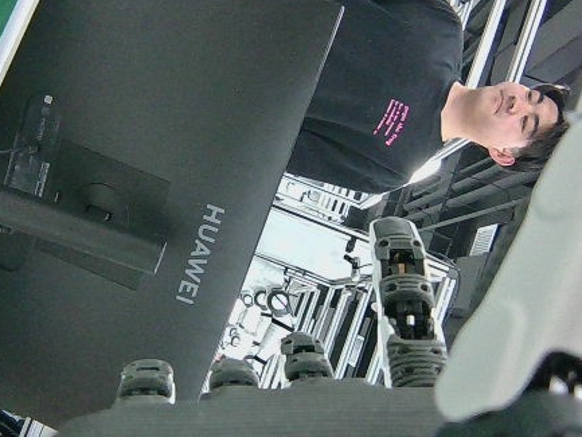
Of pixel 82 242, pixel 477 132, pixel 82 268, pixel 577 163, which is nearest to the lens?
pixel 577 163

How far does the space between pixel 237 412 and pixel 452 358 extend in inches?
1.42

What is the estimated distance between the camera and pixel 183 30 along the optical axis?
58.6cm

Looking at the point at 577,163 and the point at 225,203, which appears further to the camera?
the point at 225,203

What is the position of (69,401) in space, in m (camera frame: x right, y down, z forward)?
(-0.243, 0.200, 0.670)

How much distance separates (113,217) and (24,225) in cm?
10.1

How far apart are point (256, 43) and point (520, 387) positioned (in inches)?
21.17

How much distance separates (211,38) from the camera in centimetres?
58.4

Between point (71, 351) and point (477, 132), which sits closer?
point (71, 351)

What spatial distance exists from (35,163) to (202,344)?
0.827ft

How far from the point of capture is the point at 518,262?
8.4cm

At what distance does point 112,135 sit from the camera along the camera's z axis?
612mm

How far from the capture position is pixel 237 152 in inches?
23.57

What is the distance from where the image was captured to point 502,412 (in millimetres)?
78

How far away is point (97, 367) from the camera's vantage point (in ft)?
2.157

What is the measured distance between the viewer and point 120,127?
1.998 feet

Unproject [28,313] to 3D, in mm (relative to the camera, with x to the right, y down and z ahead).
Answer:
(-283, 103, 661)

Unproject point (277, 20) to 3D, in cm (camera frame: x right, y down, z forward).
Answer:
(-1.3, -18.0, 57.3)

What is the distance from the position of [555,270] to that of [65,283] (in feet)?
2.078

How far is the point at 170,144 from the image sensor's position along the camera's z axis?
1.986 ft

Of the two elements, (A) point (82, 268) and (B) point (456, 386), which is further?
(A) point (82, 268)

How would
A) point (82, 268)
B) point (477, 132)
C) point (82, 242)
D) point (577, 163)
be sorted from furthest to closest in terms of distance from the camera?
point (477, 132)
point (82, 268)
point (82, 242)
point (577, 163)

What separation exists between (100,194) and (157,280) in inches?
4.13
